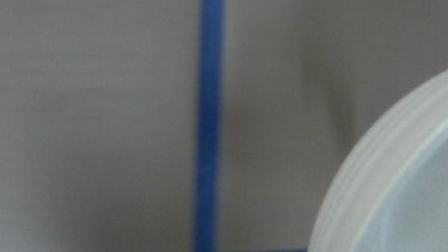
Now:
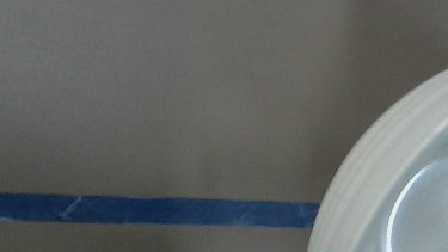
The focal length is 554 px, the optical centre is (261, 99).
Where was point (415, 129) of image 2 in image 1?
moved
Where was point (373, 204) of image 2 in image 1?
moved
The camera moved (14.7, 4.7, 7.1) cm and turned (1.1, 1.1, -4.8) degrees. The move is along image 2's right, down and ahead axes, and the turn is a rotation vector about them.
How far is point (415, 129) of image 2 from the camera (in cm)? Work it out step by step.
Same point in image 1: it moved, so can't triangulate
Estimated depth ≈ 13.0 cm
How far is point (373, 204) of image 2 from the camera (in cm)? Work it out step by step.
Same point in image 1: it moved, so can't triangulate
Estimated depth ≈ 12.4 cm
